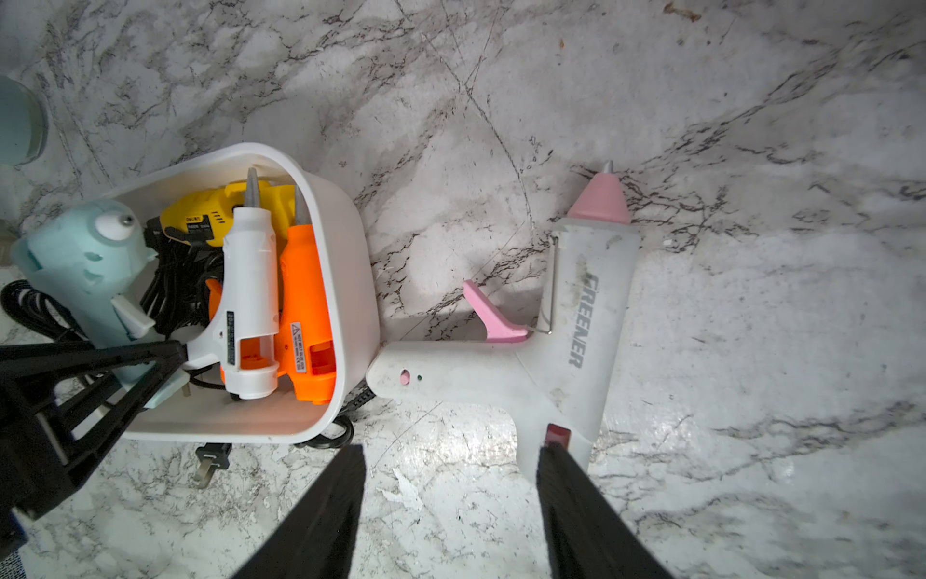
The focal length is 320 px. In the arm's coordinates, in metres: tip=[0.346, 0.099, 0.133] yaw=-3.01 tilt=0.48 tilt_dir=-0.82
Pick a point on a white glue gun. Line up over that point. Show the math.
White glue gun: at (541, 375)
Where the gripper would land: (500, 367)
Error right in the picture ≈ 0.022 m
Error up in the picture ≈ 0.000 m
Picture right, in the arm's axes = (cos(yaw), sin(yaw)) = (cos(-3.01), sin(-3.01)) = (-0.991, -0.131)
Picture up, in the arm's axes = (-sin(yaw), cos(yaw)) = (0.131, -0.991)
Move = error right × picture right + error up × picture up = 0.022 × (-0.991, -0.131) + 0.000 × (0.131, -0.991) = (-0.022, -0.003) m
Target = tip + move = (0.346, 0.099) + (-0.022, -0.003) = (0.324, 0.096) m
Length of the move = √((-0.022)² + (-0.003)²) = 0.022 m
Lined up before moving (within 0.02 m)? 0.022 ≥ 0.02, so no
